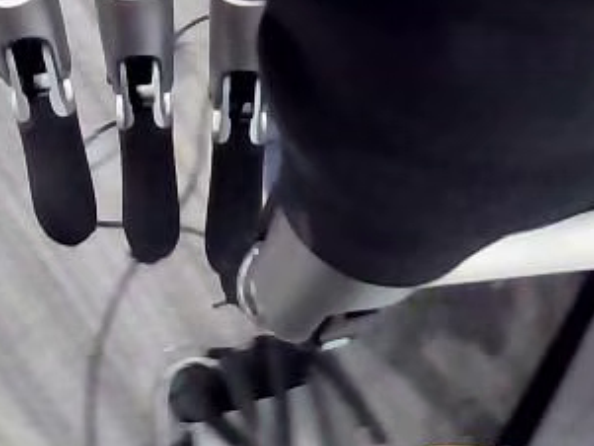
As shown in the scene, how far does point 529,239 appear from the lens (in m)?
0.65

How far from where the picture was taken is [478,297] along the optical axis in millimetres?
1125

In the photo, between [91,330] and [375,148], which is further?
[91,330]

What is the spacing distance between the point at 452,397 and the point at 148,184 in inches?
37.73

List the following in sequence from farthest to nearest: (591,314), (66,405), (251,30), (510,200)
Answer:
(591,314), (66,405), (251,30), (510,200)

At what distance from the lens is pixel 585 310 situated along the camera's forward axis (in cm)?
125.6

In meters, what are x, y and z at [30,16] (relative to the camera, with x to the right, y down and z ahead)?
(-0.049, -0.038, 0.103)

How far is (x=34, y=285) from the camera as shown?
0.59 metres

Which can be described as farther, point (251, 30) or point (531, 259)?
point (531, 259)

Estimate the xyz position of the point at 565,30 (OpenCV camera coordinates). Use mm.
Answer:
(24, -18, 58)

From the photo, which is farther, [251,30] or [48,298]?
[48,298]

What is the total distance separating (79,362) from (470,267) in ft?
1.45

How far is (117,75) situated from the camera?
0.14 m

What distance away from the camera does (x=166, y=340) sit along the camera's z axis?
0.69 meters

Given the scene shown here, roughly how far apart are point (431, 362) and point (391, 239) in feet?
3.14

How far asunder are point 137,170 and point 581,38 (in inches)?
4.52

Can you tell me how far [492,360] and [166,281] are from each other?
665 millimetres

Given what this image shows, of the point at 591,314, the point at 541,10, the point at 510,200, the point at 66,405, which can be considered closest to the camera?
the point at 541,10

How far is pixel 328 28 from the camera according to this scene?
67mm

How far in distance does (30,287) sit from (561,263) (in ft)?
1.78

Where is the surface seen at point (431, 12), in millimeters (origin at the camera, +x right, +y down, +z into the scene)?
(13, -20, 60)

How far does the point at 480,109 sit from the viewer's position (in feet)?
0.22

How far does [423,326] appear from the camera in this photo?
1008 millimetres
